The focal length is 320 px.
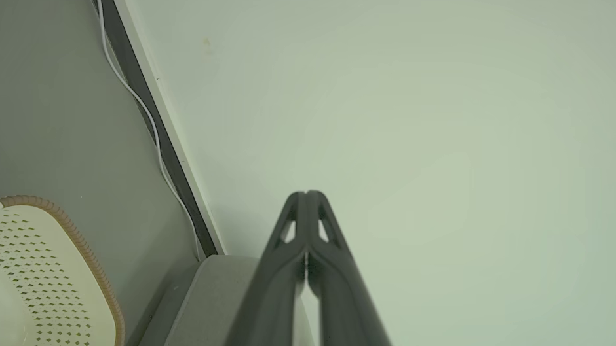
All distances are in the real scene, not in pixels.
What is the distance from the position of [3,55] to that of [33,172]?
169 mm

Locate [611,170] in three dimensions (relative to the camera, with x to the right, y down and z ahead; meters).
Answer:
(0.573, -0.005, 0.614)

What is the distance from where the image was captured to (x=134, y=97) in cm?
68.0

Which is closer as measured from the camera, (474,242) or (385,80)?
(385,80)

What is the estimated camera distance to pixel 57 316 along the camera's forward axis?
1.408ft

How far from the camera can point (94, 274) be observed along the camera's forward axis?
398mm

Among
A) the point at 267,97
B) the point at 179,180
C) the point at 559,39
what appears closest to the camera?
the point at 559,39

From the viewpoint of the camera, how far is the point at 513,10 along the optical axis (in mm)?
494

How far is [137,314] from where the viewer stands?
0.673m

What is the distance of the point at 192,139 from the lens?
2.434 ft

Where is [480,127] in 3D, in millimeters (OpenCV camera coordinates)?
(323, -85, 620)

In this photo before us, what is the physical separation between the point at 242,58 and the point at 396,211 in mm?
472

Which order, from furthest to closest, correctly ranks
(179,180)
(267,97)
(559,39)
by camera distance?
(179,180)
(267,97)
(559,39)

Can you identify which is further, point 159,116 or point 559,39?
point 159,116

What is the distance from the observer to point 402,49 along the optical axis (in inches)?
21.97

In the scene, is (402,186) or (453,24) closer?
(453,24)

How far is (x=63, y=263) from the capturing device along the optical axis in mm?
388

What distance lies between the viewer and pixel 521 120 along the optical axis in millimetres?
599

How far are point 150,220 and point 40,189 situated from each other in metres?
0.274

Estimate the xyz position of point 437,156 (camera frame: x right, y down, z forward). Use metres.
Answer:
(0.263, -0.033, 0.669)

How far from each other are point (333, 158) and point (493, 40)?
13.86 inches

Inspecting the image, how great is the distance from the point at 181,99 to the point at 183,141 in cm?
10.8

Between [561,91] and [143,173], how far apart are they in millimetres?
828
